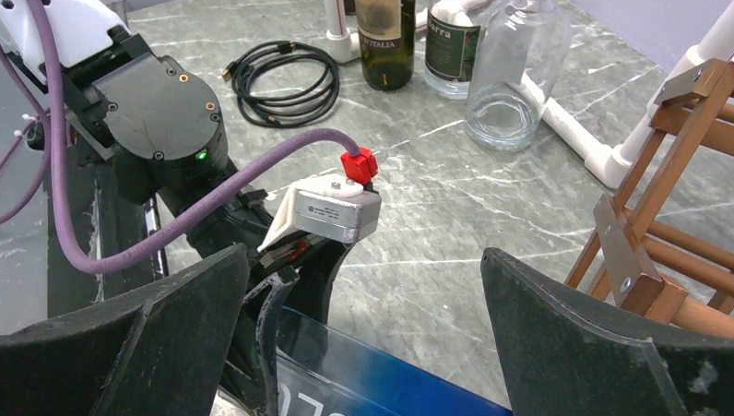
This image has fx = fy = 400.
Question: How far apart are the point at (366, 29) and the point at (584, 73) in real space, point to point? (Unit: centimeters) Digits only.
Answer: 32.2

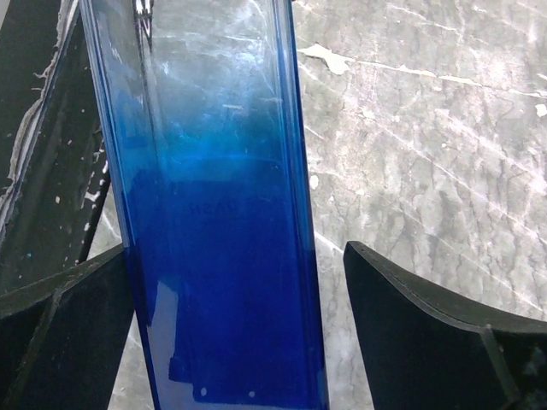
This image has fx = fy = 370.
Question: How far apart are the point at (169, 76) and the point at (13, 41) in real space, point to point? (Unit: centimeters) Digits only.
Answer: 24.3

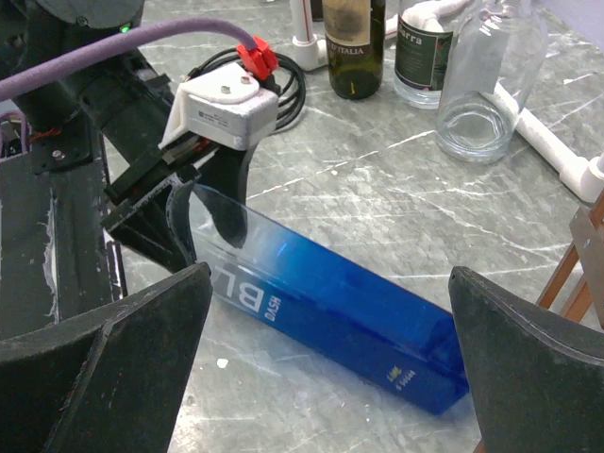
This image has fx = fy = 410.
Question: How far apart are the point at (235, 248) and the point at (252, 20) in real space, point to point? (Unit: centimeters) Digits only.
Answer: 51.0

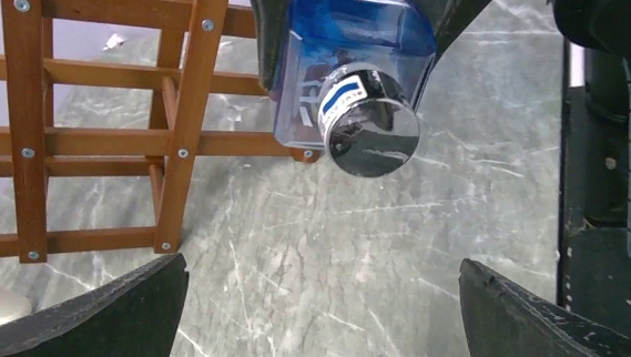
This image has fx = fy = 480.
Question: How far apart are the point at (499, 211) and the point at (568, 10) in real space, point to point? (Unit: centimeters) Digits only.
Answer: 13.4

